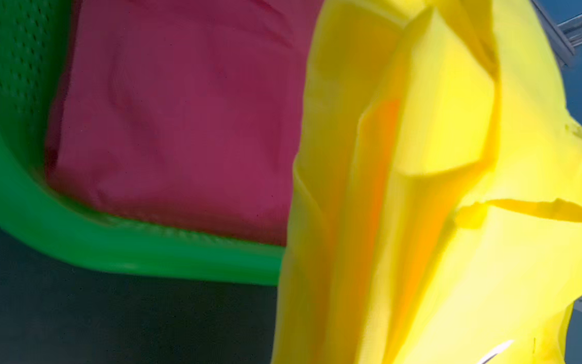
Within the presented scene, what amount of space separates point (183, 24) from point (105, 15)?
0.137 feet

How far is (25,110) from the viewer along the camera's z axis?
0.194m

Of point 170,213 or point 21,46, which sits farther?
point 170,213

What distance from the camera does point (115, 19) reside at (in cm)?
22.1

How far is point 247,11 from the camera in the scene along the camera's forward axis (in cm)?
25.9

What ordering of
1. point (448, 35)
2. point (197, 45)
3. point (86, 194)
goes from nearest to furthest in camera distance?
point (448, 35) → point (86, 194) → point (197, 45)

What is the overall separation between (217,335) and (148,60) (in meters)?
0.189

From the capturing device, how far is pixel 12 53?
0.569 ft

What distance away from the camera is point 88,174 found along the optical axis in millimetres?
195

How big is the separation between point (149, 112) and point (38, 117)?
0.053m

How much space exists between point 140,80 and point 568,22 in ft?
2.423

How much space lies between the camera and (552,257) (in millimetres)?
94

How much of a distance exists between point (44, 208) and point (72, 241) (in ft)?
0.052

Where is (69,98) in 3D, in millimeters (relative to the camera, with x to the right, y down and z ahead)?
(-113, -39, 202)

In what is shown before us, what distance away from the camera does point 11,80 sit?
0.176m

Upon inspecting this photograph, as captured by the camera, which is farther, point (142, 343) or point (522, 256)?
point (142, 343)

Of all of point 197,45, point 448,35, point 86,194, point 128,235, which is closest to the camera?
point 448,35

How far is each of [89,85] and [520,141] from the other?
0.690 ft

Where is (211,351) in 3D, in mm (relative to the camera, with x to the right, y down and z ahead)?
(-61, 126, 271)

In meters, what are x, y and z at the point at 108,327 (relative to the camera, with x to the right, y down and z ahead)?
(-0.119, 0.091, 0.237)

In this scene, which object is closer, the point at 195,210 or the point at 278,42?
the point at 195,210

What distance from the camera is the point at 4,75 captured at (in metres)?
0.168

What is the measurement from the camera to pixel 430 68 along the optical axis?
6.2 cm
